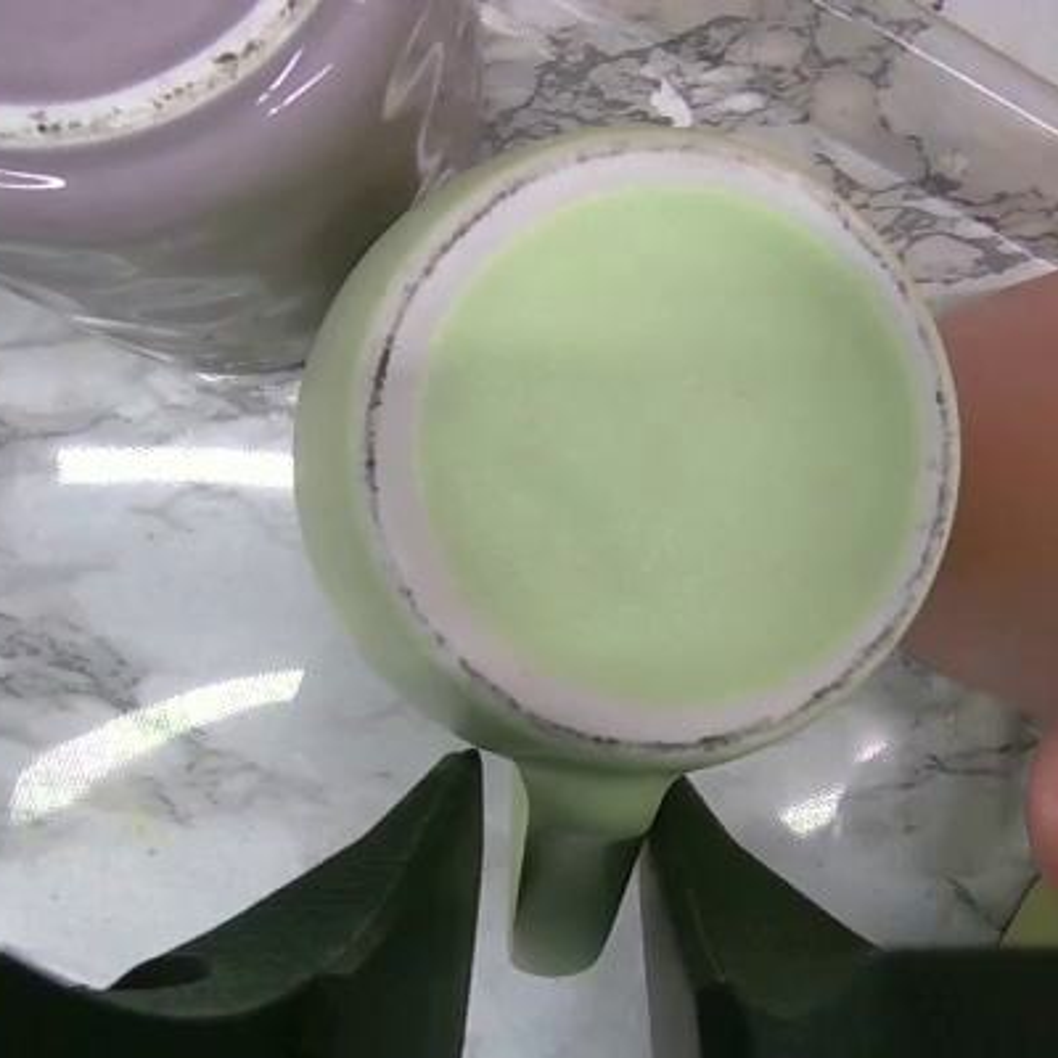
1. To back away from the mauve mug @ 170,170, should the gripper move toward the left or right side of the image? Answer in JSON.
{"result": "right"}
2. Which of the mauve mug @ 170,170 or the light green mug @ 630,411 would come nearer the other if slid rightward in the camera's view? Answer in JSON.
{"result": "the mauve mug"}
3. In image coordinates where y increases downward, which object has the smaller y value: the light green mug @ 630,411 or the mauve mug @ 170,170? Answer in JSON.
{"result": "the mauve mug"}
